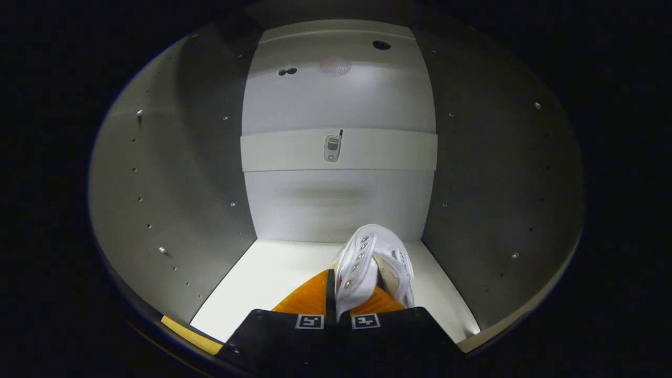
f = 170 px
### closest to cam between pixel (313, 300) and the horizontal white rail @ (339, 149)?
It looks like pixel (313, 300) is nearer.

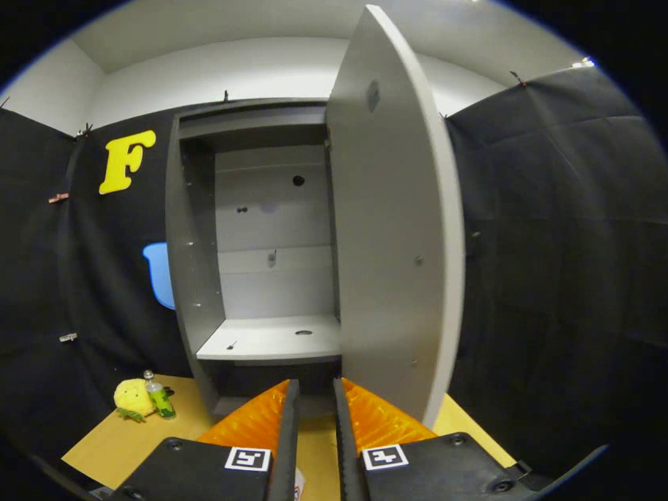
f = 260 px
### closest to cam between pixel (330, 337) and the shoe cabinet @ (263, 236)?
It looks like pixel (330, 337) is nearer.

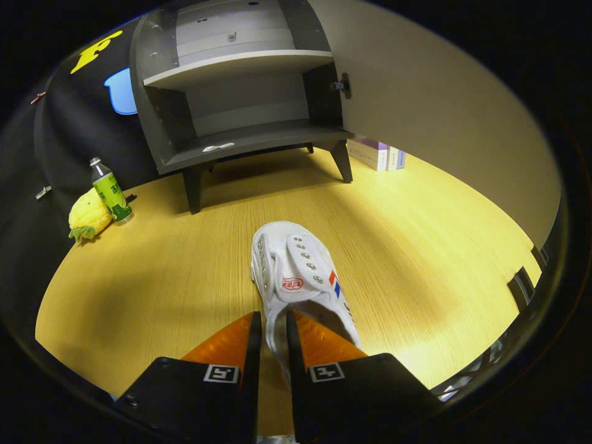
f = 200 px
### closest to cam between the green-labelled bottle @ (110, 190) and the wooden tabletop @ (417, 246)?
It looks like the wooden tabletop is nearer.

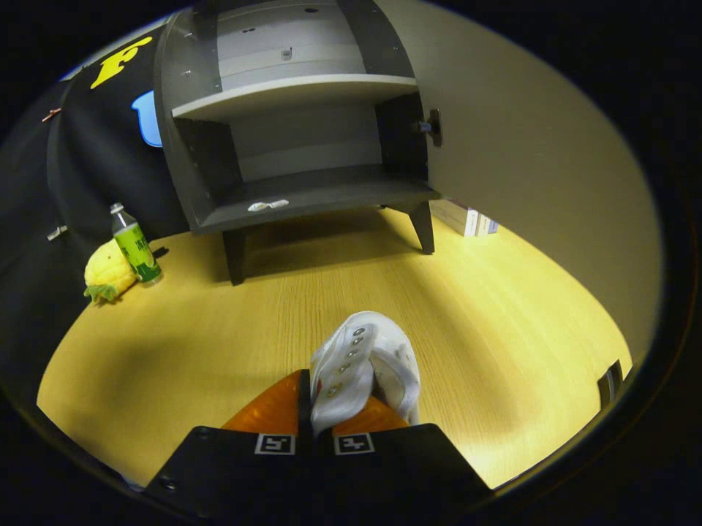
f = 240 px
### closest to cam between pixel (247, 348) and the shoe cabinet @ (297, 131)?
It looks like pixel (247, 348) is nearer.

